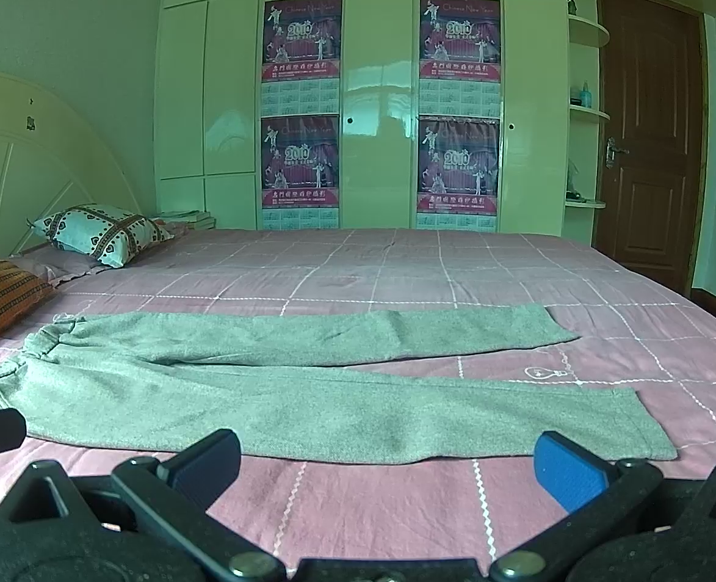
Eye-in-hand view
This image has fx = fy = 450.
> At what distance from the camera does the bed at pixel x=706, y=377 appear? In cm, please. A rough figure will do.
Around 55 centimetres.
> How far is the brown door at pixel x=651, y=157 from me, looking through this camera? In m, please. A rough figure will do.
The brown door at pixel x=651, y=157 sits about 2.47 metres away.
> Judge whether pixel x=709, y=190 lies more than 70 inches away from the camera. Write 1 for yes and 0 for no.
1
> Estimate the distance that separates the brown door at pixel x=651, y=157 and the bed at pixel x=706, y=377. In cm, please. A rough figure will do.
Straight line: 258 centimetres.
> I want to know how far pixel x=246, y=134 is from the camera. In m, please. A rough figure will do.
I'd estimate 2.15 metres.
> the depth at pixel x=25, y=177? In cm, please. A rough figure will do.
It's about 125 centimetres away.
